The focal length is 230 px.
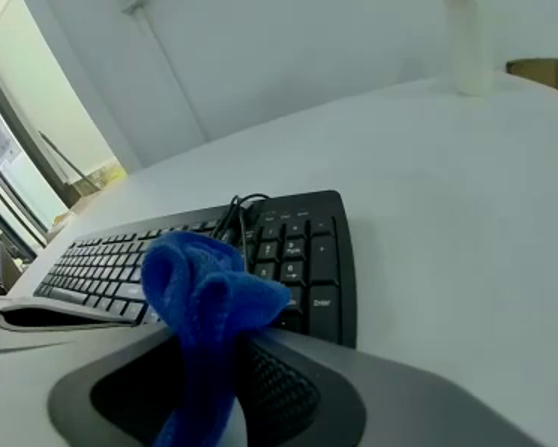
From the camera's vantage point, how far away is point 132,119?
61.5cm

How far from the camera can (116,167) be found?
109.1 centimetres

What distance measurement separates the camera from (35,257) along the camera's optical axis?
5.498 feet

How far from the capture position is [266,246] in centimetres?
16.4

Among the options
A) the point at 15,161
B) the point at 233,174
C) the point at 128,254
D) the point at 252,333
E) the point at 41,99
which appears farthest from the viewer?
the point at 15,161

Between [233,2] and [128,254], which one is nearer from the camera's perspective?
[128,254]

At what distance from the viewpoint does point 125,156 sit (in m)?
0.688

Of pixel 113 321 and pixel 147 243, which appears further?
pixel 147 243

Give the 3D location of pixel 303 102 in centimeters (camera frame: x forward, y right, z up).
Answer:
(63.2, 8.6, 35.0)

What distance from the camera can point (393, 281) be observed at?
0.476 feet

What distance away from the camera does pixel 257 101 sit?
623 mm

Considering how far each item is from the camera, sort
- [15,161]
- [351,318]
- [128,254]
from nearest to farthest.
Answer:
[351,318] → [128,254] → [15,161]

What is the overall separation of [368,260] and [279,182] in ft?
0.500

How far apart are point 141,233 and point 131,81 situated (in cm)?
63.0

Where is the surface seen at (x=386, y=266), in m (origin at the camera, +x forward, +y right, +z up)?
(0.155, 0.073, -0.029)

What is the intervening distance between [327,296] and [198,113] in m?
0.691

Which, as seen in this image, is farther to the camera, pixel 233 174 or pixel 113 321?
pixel 233 174

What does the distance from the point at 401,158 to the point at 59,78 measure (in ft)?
4.957

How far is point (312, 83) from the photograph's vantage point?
59.6 centimetres

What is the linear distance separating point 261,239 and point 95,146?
1.396 m

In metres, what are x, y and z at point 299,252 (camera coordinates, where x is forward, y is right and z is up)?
(0.154, 0.014, -0.019)

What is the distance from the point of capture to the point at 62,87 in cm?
72.7

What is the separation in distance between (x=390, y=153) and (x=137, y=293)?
0.981 ft
